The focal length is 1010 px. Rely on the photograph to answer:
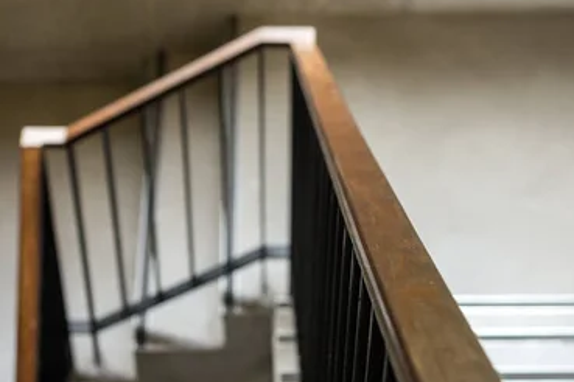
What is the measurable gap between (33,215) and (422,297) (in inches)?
60.6

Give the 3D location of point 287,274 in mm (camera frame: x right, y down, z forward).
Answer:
(0, 268, 3239)

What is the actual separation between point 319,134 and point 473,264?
1.39 m

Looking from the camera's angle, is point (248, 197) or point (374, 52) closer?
point (248, 197)

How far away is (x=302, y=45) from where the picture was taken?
105 inches

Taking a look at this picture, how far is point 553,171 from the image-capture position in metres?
3.73

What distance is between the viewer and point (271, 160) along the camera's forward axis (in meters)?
3.69

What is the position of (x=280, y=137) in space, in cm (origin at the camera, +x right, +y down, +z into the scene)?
(-2, -20, 379)

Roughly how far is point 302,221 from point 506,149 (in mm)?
1384

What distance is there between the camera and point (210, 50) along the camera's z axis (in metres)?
4.55

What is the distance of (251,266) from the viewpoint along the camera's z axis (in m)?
3.28

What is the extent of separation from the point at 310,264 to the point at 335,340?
0.58 meters

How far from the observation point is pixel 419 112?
4.03 metres

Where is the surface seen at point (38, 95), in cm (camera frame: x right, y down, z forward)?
(-113, -44, 454)

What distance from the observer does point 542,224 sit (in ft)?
11.4

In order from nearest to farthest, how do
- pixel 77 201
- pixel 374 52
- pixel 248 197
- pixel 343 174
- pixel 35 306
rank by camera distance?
pixel 343 174
pixel 35 306
pixel 77 201
pixel 248 197
pixel 374 52

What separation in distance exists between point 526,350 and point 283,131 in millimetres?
1448

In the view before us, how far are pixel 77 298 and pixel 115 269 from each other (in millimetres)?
208

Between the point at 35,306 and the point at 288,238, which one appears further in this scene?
the point at 288,238

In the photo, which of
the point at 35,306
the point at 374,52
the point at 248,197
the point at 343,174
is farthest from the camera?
the point at 374,52

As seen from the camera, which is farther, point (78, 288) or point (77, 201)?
point (78, 288)

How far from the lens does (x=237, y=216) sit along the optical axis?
137 inches

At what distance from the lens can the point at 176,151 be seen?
158 inches
